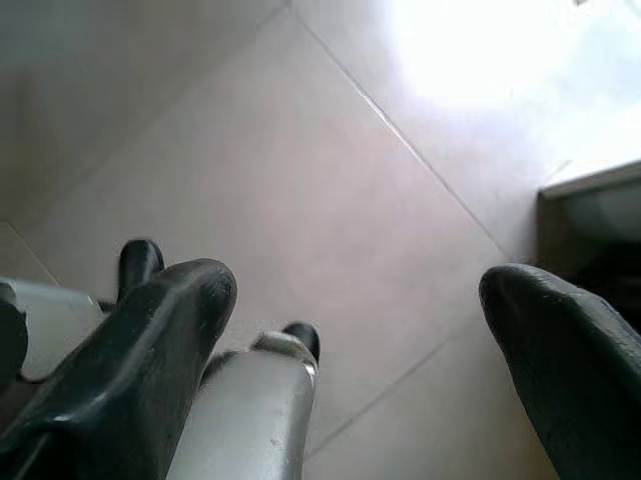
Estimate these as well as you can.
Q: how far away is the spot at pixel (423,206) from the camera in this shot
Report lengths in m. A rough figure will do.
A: Somewhere near 0.70 meters.
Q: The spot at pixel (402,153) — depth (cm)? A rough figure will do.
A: Roughly 70 centimeters from the viewpoint.
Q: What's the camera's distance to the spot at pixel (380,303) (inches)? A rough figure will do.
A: Roughly 27 inches from the viewpoint.
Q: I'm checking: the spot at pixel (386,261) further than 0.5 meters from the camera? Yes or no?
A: yes
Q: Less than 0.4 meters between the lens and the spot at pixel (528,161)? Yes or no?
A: no
